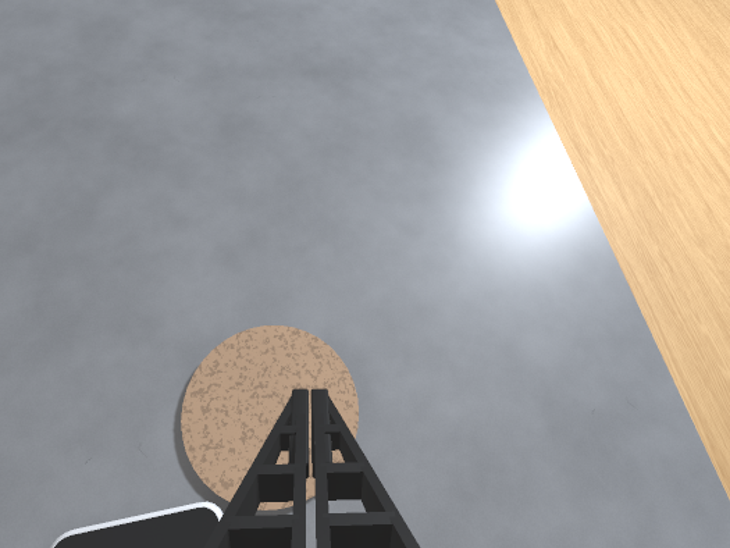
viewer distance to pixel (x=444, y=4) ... 0.420 m
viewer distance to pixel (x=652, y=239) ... 1.171 m
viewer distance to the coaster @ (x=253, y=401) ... 0.214 m
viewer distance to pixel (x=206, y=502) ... 0.187 m
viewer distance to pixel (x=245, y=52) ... 0.341 m
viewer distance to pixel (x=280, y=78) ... 0.334 m
